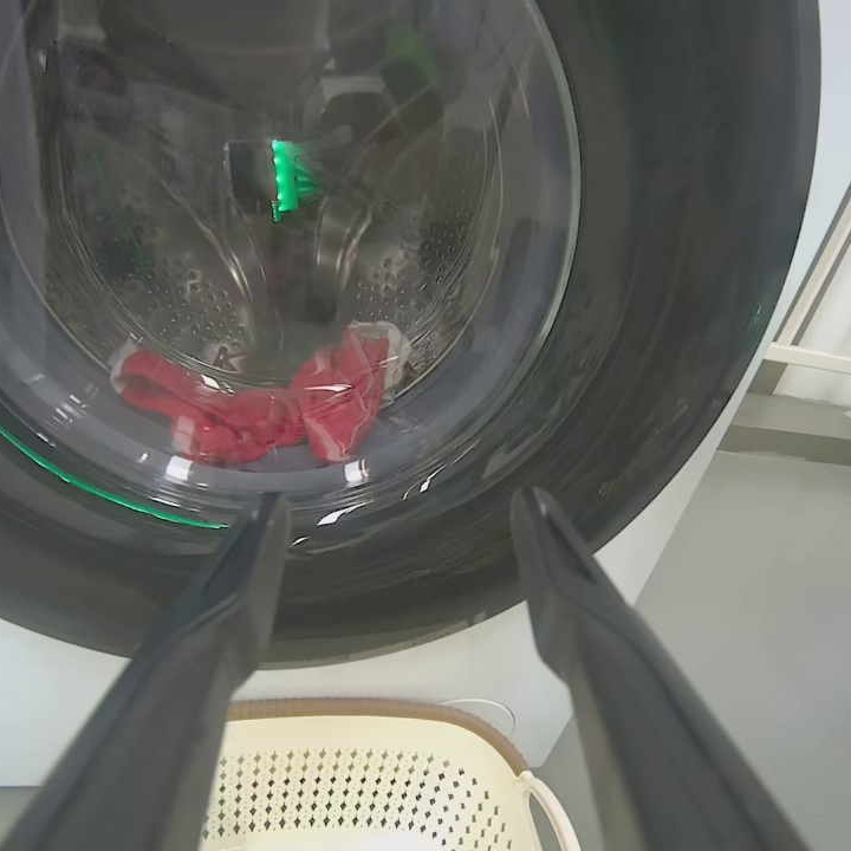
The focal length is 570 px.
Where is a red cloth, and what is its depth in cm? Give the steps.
Location: (233, 427)
Opposite edges: (161, 414), (385, 390)
Apparent span = sqrt((385 - 161)^2 + (414 - 390)^2) = 225 px
Real span: about 14.3 cm
Distance = focal length * real span / apparent span = 570 * 14.3 / 225 = 36.2 cm
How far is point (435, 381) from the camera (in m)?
0.361
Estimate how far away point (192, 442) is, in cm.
35.3
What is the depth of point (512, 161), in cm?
28.3
